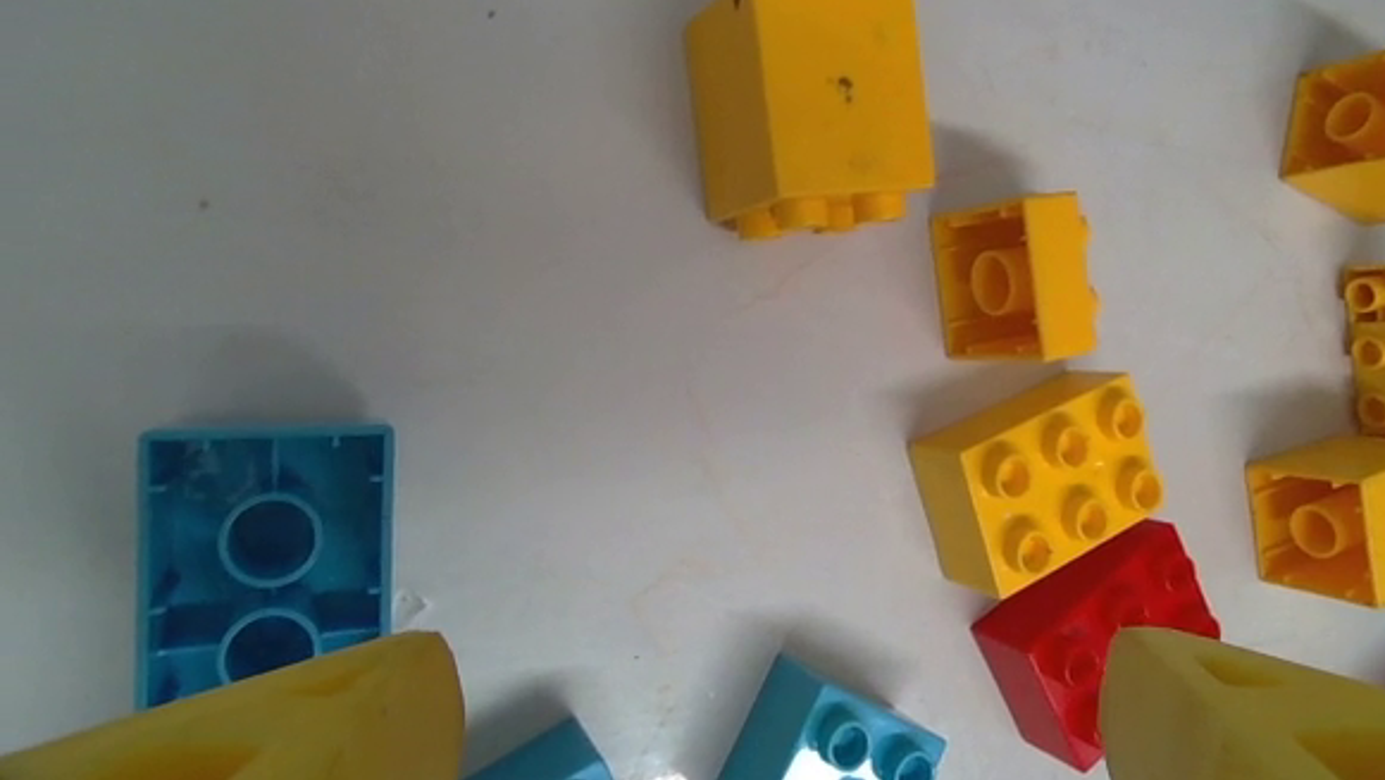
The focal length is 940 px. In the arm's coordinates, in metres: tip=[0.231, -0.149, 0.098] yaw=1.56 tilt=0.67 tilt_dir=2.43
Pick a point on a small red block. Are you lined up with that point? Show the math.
Small red block: pixel (1045, 640)
Going straight down, the gripper lands at: (566, 548)
Offset right in the picture ≈ 0.095 m
Offset up in the picture ≈ -0.026 m
Picture right, in the arm's axes = (cos(yaw), sin(yaw)) = (cos(1.56), sin(1.56)) = (0.011, 1.000)
Picture up, in the arm's axes = (-sin(yaw), cos(yaw)) = (-1.000, 0.011)
Move = offset right × picture right + offset up × picture up = 0.095 × (0.011, 1.000) + (-0.026) × (-1.000, 0.011) = (0.027, 0.095) m
Target = tip + move = (0.231, -0.149) + (0.027, 0.095) = (0.258, -0.054) m
Distance to move = √(0.027² + 0.095²) = 0.099 m
Lined up (within 0.02 m)? 0.099 ≥ 0.02, so no
